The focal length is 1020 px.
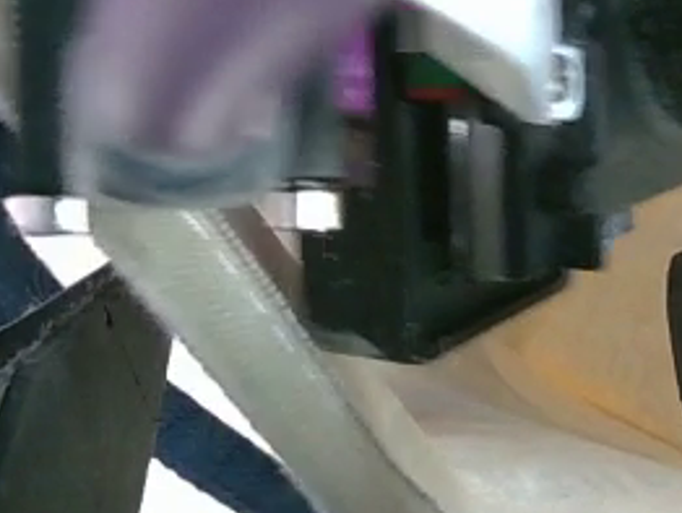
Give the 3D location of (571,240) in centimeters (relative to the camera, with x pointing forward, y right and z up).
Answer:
(11.5, 2.6, 0.2)

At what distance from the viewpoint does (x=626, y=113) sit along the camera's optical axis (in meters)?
0.115

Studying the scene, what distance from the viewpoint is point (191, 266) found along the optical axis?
0.089 m

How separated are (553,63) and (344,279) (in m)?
0.033

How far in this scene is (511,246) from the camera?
0.364 feet

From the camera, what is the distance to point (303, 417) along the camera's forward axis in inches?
4.01

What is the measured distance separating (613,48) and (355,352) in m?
0.045

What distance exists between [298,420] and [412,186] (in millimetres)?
27

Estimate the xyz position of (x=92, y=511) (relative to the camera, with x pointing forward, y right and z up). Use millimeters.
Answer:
(119, -27, -28)

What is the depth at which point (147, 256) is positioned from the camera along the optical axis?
87mm

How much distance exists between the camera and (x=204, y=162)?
0.234 ft

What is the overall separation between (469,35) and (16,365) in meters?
0.054

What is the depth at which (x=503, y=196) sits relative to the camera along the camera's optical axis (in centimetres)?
11.0

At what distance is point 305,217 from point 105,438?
35 mm

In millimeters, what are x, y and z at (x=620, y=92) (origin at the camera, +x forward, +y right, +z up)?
(114, 32, 19)

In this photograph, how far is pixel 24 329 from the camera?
11.3 centimetres

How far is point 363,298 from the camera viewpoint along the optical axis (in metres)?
0.114
